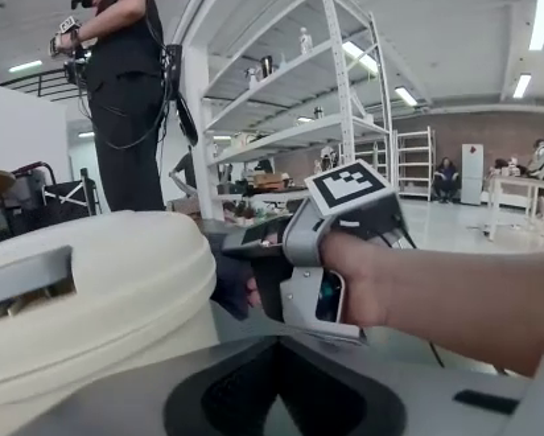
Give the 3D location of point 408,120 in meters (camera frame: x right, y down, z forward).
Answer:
(3.918, -2.891, 4.882)

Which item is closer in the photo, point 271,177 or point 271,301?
point 271,301

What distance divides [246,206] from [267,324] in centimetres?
207.7

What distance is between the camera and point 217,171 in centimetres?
251.4

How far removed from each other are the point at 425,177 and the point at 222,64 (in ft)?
18.140

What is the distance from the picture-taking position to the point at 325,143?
1694 mm

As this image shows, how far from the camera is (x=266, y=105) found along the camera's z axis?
5.738 feet

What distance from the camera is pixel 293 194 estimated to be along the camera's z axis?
4.873 ft

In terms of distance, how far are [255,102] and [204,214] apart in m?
1.523

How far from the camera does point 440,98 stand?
3.999 metres

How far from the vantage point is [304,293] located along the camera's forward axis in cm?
14.7

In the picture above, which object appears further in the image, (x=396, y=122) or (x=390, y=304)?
(x=396, y=122)

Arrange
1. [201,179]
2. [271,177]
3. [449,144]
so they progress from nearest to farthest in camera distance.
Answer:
[271,177] < [201,179] < [449,144]

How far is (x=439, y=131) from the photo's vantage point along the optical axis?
4.331 metres

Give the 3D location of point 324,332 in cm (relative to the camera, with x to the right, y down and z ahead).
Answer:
(3.8, 8.3, 12.9)

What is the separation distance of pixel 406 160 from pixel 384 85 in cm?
495.2

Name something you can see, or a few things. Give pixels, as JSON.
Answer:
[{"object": "bystander", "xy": [120, 81]}]

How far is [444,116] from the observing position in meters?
4.143
